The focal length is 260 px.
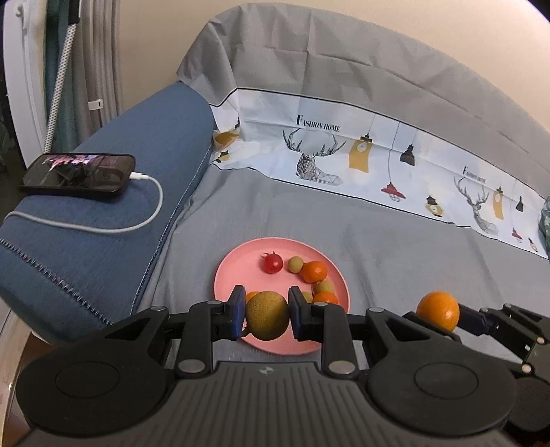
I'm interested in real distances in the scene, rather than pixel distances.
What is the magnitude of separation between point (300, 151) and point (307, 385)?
661 millimetres

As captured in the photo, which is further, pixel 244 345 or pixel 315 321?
pixel 244 345

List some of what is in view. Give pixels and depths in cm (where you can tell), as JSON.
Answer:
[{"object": "black phone", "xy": [79, 175], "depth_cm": 23.2}, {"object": "white charging cable", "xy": [154, 216]}, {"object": "pink plate", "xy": [241, 272], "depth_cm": 37.7}, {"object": "green grape", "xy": [296, 264], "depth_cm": 39.0}, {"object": "blue armrest", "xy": [103, 220], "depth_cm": 22.9}, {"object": "printed backrest", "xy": [344, 155], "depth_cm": 67.1}]

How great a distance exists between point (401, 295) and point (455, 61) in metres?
0.73

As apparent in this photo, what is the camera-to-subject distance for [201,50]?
531 mm

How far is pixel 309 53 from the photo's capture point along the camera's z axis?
0.54m

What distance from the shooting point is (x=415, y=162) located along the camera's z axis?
0.68 m

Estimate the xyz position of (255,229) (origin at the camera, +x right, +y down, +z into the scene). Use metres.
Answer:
(-0.024, -0.001, 0.458)

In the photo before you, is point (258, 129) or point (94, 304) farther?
point (258, 129)

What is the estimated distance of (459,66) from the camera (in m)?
0.50

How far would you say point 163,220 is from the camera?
36.1 centimetres

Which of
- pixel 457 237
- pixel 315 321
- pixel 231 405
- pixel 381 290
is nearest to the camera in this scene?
pixel 231 405

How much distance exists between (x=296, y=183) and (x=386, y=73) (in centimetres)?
40.4

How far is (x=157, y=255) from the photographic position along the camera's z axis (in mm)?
348

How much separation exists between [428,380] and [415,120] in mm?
774

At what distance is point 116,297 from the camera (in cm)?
23.1

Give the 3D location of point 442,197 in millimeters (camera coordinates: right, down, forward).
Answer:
(534, -100, 646)

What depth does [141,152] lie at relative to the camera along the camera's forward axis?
0.32 m
